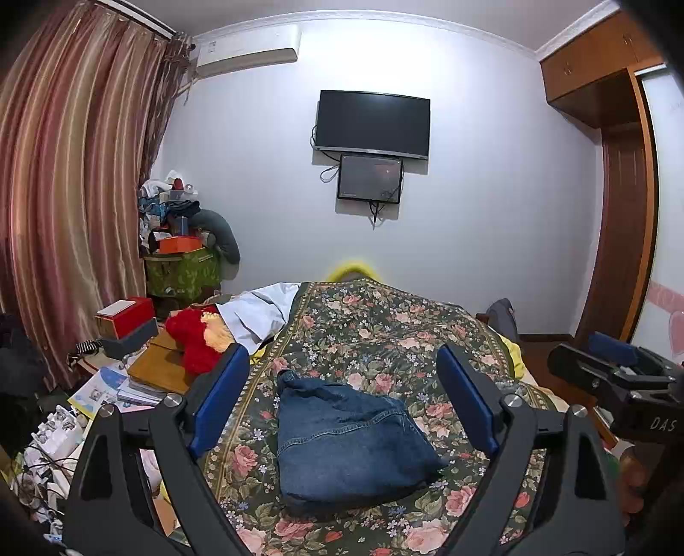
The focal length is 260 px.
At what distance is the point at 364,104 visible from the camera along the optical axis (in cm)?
145.6

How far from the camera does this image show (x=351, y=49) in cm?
139.1

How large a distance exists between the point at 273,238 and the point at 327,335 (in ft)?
3.862

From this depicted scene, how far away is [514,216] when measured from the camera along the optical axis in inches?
63.23

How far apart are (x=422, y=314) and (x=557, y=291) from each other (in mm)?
1718

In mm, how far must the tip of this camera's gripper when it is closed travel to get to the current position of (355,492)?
287

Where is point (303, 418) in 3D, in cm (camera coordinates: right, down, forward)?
(-6.7, 24.5, 40.2)

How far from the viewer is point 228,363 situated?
9.5 centimetres

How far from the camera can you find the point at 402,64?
4.583 feet

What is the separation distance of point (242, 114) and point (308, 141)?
57.9 centimetres

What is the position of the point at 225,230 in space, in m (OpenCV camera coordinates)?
(-0.807, -0.307, 1.662)

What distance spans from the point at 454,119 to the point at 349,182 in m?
0.895

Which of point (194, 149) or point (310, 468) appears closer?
point (310, 468)

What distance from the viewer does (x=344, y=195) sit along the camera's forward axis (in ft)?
5.320

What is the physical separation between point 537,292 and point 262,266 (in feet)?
7.226

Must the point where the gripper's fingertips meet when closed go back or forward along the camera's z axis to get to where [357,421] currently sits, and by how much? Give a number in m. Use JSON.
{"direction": "forward", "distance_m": 0.263}

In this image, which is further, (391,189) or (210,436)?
(391,189)

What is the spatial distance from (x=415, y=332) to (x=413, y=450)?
0.481 metres

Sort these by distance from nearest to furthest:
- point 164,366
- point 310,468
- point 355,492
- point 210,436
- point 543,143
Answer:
point 210,436
point 355,492
point 310,468
point 164,366
point 543,143

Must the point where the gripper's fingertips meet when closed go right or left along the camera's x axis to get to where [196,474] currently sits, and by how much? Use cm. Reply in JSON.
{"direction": "left", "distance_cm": 3.7}

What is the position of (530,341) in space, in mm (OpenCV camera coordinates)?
(1635, 575, 1815)

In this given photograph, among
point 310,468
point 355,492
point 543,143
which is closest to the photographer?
point 355,492

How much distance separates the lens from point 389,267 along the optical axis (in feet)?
5.881

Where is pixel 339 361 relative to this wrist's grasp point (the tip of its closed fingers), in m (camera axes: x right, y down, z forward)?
(-0.009, 0.189, 0.532)

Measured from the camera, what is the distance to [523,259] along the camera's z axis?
1.677 meters

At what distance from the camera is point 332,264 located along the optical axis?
5.970 feet

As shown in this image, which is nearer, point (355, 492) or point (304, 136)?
point (355, 492)
